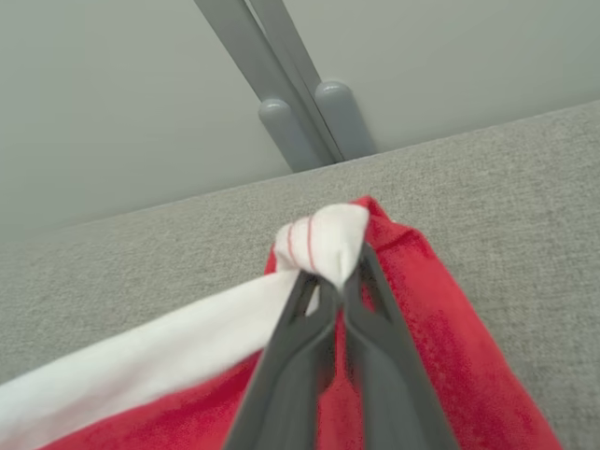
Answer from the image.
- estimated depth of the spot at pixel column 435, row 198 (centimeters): 19.4
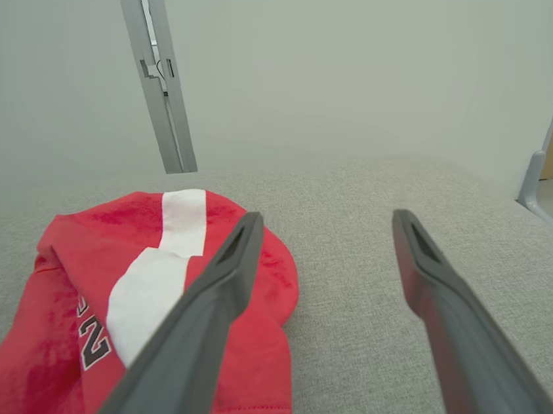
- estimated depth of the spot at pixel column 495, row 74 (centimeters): 72.4
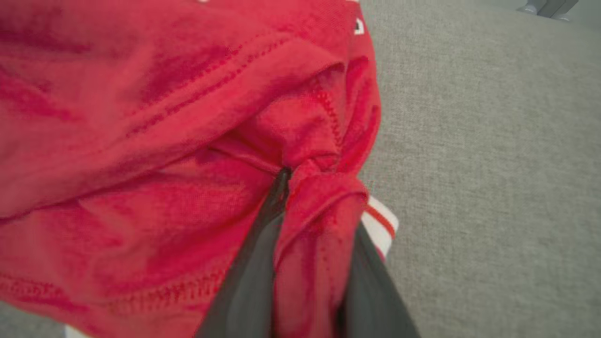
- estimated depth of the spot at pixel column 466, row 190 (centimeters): 8.6
